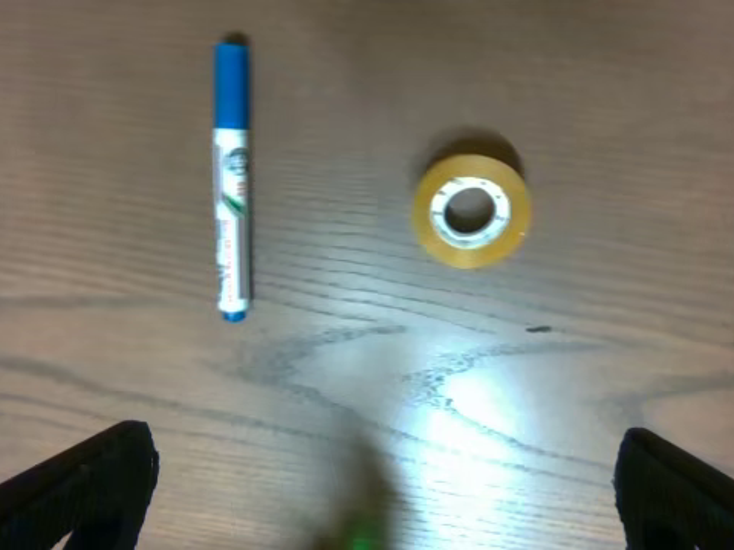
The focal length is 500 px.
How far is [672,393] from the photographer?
267 mm

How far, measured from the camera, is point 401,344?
279mm

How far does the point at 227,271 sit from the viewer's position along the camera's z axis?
0.26 metres

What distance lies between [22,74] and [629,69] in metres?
0.31

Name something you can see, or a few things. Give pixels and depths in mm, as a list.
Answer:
- loose pen [231,181]: 250 mm

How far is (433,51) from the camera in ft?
0.77

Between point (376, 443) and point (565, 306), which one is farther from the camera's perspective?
point (376, 443)

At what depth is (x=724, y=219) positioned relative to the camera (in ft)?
0.79

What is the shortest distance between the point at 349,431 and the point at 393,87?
19.5 centimetres

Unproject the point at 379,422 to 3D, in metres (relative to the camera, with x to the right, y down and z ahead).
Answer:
(0.008, 0.088, 0.294)

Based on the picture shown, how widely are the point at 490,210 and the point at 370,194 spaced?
0.06 metres

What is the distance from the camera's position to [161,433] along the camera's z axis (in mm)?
315

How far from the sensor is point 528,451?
0.942ft

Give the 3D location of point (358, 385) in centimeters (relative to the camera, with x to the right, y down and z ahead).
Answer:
(-0.5, 6.4, 28.9)

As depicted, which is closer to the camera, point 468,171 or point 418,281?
point 468,171

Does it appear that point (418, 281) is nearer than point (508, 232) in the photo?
No

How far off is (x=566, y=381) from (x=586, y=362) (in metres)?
0.01

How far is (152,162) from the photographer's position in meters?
0.27
